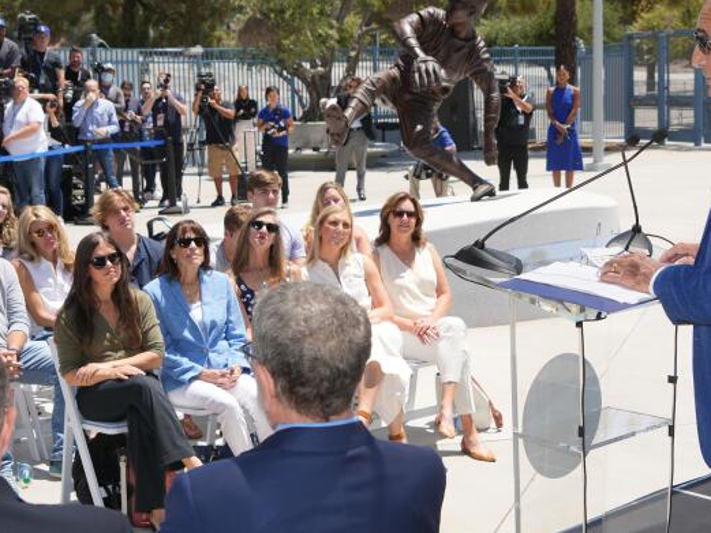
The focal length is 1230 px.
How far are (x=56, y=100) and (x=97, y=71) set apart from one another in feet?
8.24

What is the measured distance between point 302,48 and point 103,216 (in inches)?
692

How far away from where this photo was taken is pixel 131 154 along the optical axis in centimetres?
1619

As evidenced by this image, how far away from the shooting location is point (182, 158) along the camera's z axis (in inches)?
627

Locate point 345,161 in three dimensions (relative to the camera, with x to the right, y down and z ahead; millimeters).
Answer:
(-105, -1160, 13578)

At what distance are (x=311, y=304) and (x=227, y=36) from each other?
3203 cm

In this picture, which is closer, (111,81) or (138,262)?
(138,262)

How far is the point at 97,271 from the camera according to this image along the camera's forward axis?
16.4 feet

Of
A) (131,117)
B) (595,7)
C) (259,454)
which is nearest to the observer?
(259,454)

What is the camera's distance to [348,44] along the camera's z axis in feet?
82.2

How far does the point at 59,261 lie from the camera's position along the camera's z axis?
6.10 metres

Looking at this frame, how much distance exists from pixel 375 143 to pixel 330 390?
21744mm

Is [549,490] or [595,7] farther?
[595,7]

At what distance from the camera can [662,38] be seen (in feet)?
80.6

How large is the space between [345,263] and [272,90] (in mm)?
10053

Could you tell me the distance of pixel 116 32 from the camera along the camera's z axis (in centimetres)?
3396

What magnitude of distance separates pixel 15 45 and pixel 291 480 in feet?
43.9

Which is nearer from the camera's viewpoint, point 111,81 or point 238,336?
point 238,336

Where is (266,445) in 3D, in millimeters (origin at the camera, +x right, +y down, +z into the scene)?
(-156, 315, 2195)

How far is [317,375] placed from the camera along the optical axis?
2.22 metres

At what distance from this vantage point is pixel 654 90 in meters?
25.7

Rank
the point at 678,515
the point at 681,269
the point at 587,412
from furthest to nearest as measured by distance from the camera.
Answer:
the point at 678,515 > the point at 587,412 > the point at 681,269

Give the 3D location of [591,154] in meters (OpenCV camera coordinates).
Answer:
(4.57, -2.16, 23.59)
